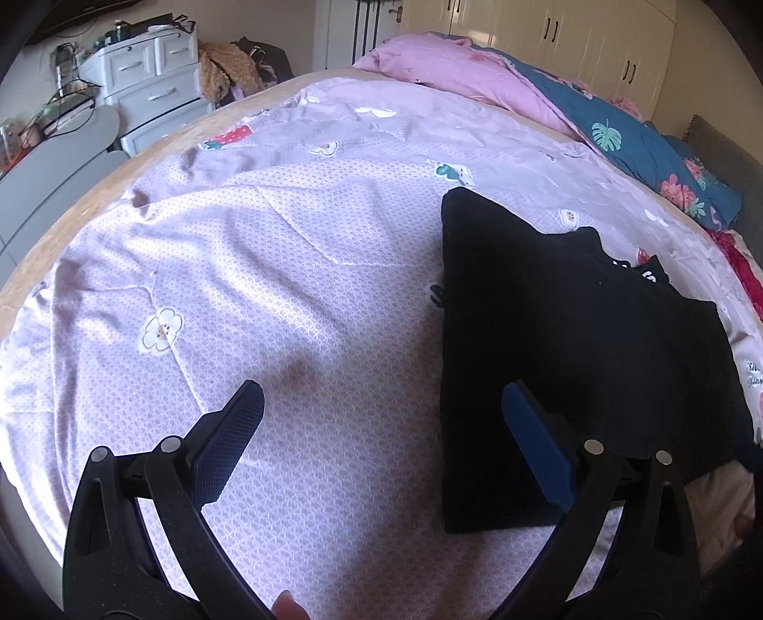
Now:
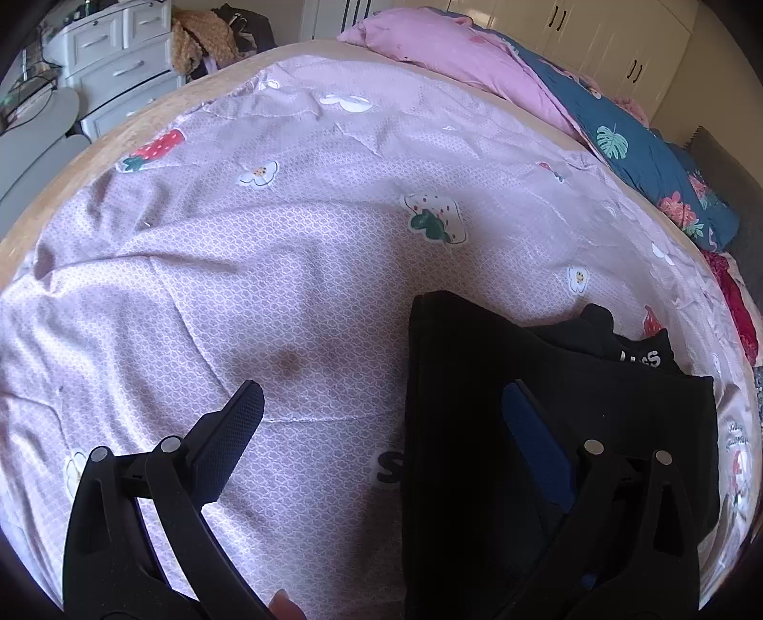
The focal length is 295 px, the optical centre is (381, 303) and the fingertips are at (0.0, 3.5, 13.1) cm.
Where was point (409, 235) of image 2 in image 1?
[435, 178]
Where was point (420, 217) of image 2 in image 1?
[442, 168]
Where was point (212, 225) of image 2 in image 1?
[300, 168]
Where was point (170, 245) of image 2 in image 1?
[266, 181]
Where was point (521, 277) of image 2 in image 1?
[521, 211]
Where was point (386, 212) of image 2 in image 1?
[419, 165]
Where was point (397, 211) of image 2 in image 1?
[426, 165]
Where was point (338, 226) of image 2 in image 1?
[387, 172]
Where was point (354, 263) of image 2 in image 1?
[400, 191]
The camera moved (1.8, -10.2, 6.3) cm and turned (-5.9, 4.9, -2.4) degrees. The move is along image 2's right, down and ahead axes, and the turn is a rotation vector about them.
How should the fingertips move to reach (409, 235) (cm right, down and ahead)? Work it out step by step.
Match in image 1: (435, 178)
Lens distortion: too large to triangulate
Depth ≈ 19.2 cm
Right of the camera = (x - centre x) · depth / focal length = (409 - 381) · 19.2 / 295 = 1.8 cm
Down from the camera = (y - centre y) · depth / focal length = (235 - 303) · 19.2 / 295 = -4.4 cm
Offset = (right, down, depth) - fingertips = (1.8, -4.4, 19.2) - (0.0, 3.5, 13.1) = (1.8, -7.9, 6.1) cm
Between the fingers? no
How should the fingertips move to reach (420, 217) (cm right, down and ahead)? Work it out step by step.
Match in image 1: (442, 168)
Lens distortion: too large to triangulate
Depth ≈ 19.9 cm
Right of the camera ≈ 2.8 cm
Down from the camera ≈ -6.1 cm
Offset = (right, down, depth) - fingertips = (2.8, -6.1, 19.9) - (0.0, 3.5, 13.1) = (2.8, -9.6, 6.8) cm
Between the fingers? no
